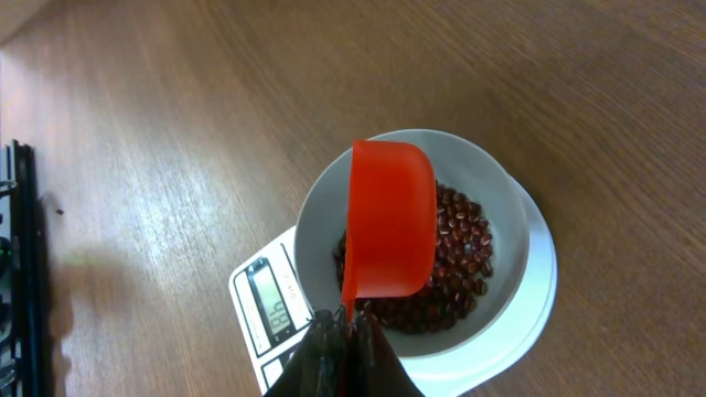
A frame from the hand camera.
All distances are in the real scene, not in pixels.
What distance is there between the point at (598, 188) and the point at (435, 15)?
21.3 cm
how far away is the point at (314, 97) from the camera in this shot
35.5 cm
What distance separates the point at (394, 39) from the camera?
34.6 cm
